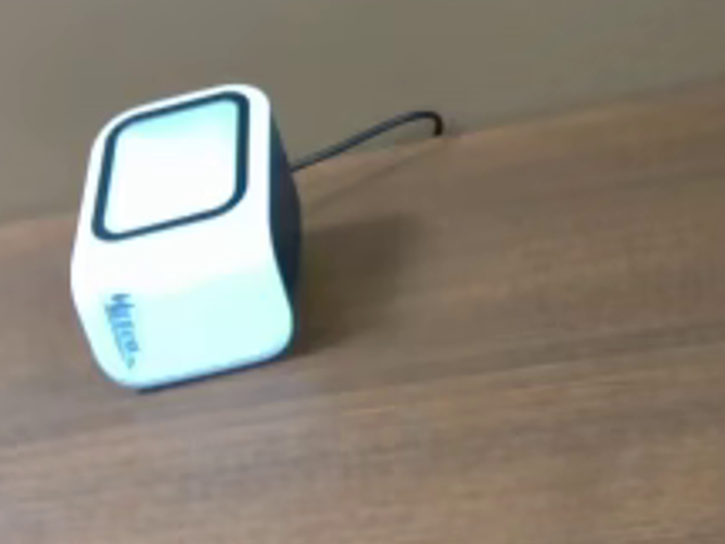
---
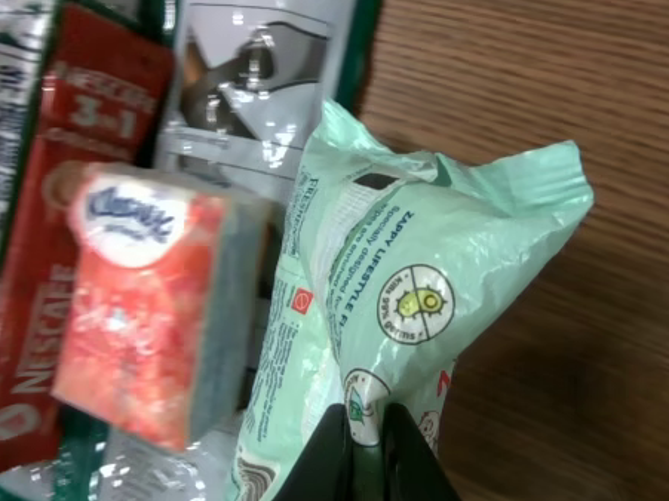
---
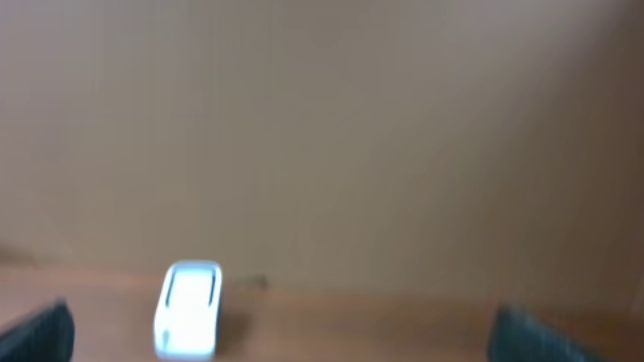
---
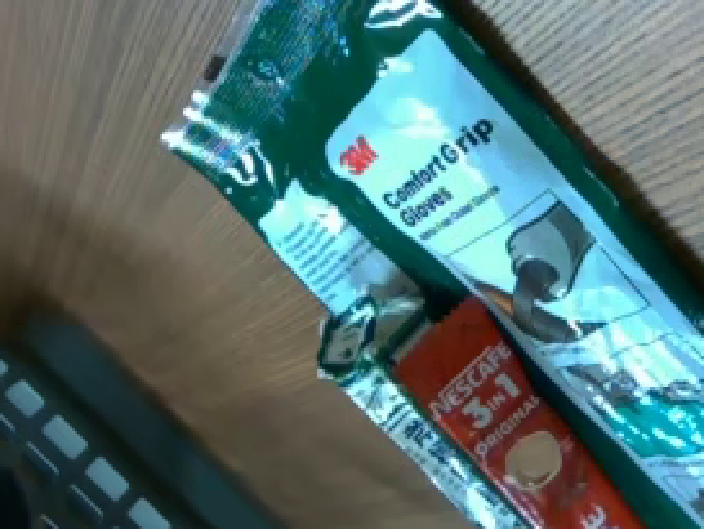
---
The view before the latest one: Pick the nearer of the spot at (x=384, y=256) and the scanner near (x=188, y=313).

The scanner near (x=188, y=313), it seems.

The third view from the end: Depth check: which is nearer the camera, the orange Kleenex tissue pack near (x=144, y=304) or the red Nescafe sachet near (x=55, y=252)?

The orange Kleenex tissue pack, I think.

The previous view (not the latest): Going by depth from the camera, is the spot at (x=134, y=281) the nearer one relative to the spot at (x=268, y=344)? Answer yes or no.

no

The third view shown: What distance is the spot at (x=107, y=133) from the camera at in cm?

I'd say 72.8 centimeters.

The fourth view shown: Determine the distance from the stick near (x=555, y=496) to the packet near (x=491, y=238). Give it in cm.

About 8.7 centimeters apart.

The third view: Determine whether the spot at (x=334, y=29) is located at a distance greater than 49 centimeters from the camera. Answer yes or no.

yes

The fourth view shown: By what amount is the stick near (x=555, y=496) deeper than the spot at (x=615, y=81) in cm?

Looks like 7.2 centimeters.

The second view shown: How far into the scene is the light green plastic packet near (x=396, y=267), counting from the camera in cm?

Its depth is about 8.7 centimeters.

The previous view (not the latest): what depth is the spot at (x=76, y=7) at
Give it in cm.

About 65.5 centimeters from the camera.

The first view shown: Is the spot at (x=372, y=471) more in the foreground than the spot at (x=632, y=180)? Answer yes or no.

yes

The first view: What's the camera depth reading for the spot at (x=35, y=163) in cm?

About 70.1 centimeters.

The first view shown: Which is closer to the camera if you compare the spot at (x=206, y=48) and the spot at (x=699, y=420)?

The spot at (x=699, y=420) is closest.

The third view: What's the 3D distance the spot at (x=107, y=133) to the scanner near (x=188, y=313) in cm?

Roughly 35.0 centimeters.

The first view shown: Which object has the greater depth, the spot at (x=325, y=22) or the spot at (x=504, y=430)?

The more distant is the spot at (x=325, y=22).

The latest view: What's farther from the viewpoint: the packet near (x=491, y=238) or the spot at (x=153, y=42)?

The spot at (x=153, y=42) is farther.

